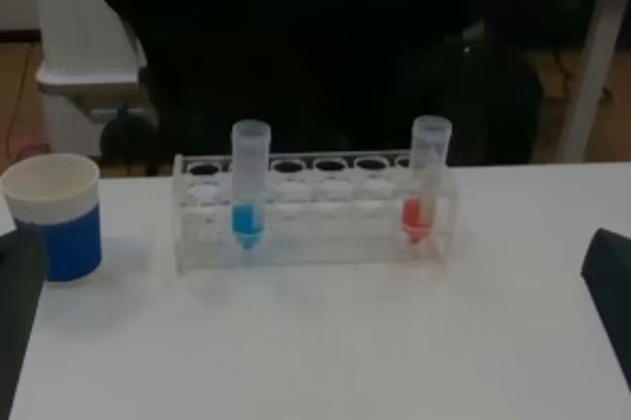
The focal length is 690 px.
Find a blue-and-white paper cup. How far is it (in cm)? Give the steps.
Position in the image: (47, 184)
Edges: (49, 154), (52, 280)
Apparent size = sqrt((52 - 49)^2 + (280 - 154)^2) = 126 px
Actual size ≈ 10.4 cm
Distance from the camera = focal length * actual size / apparent size = 690 * 10.4 / 126 = 57.0 cm
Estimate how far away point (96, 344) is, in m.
0.524
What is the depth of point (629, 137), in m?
2.408
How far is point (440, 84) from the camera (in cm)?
115.2
